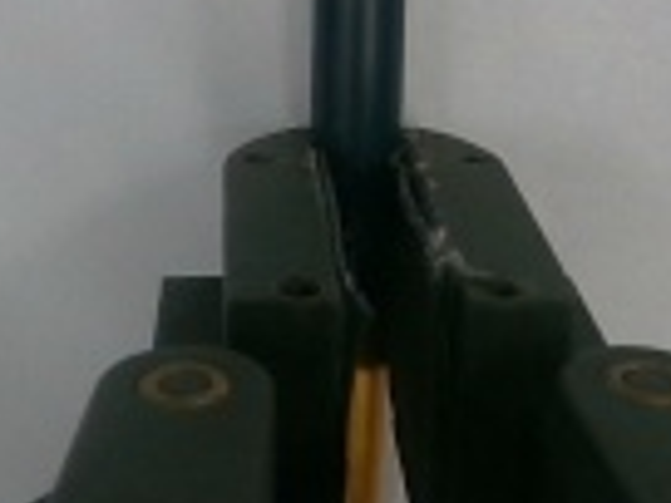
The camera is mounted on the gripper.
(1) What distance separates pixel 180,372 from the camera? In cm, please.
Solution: Close to 7.4 centimeters.
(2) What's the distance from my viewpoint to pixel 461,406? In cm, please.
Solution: Around 7.9 centimeters.
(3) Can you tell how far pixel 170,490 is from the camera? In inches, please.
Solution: I'd say 2.5 inches.
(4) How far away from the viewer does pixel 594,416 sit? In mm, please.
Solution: 72 millimeters.
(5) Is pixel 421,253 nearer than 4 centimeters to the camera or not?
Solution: No
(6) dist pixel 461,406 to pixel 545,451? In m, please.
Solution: It's about 0.007 meters.
